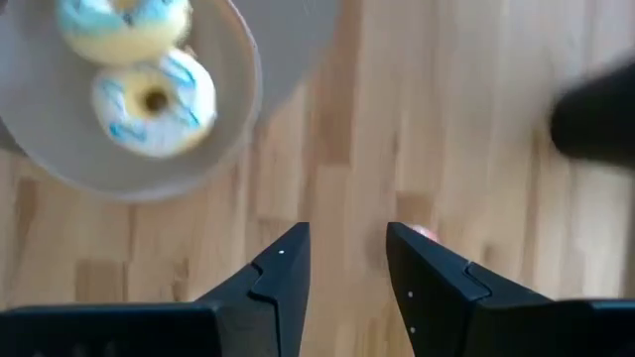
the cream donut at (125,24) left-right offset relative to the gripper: left 13.5 cm
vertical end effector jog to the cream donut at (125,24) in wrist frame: up 7.8 cm
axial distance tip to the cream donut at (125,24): 12.9 cm
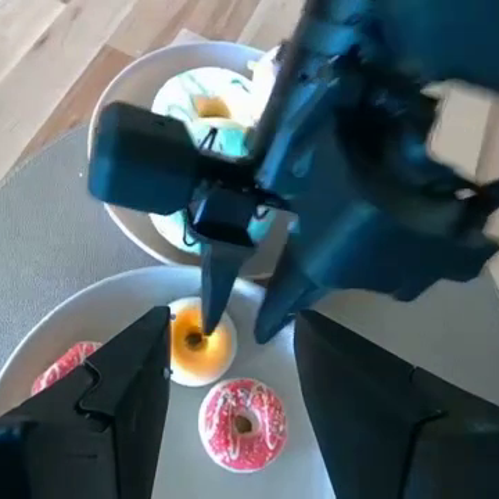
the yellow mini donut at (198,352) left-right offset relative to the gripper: left 1.2 cm
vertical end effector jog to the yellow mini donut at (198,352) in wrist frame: down 8.3 cm
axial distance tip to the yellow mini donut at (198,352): 12.2 cm
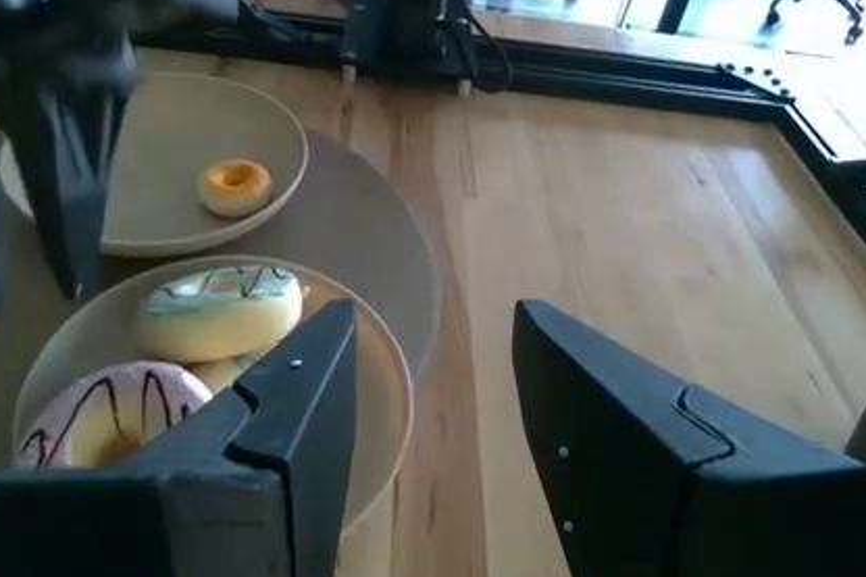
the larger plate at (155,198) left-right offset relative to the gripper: left 16.4 cm
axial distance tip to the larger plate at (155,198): 33.9 cm
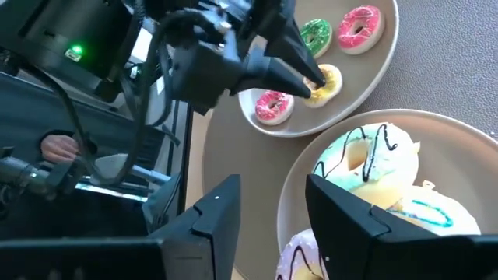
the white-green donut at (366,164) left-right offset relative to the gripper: right 7.0 cm
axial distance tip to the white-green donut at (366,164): 6.6 cm
